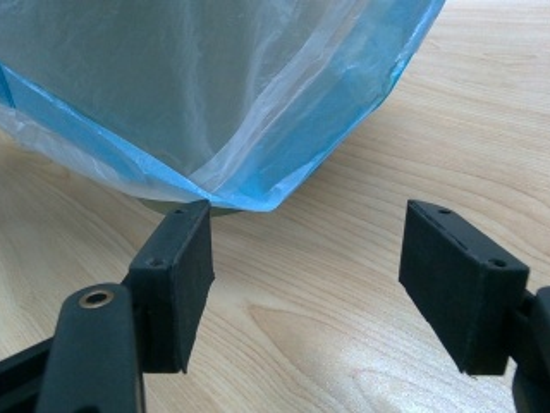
Question: If you measured straight from the surface at <128, 255> to the surface at <476, 160> with a ruler, what would you get? Round it.
Answer: 21 cm

Question: How far from the camera would you say the surface at <42, 157> is? Round it.
Answer: 34 cm

Question: How far away from the viewer does the surface at <507, 322> sit? Round it.
Answer: 7 cm

Question: delta depth the surface at <341, 367> vs the surface at <440, 324>? Round it.
Answer: 7 cm

Question: how much further back is the surface at <0, 231> compared to the surface at <476, 160>
Round it.
Answer: 5 cm

Question: At what distance from the camera does the surface at <128, 255> appear? Round it.
Answer: 22 cm

Question: how far apart the surface at <0, 231> and the surface at <440, 324>
Round it.
Answer: 30 cm

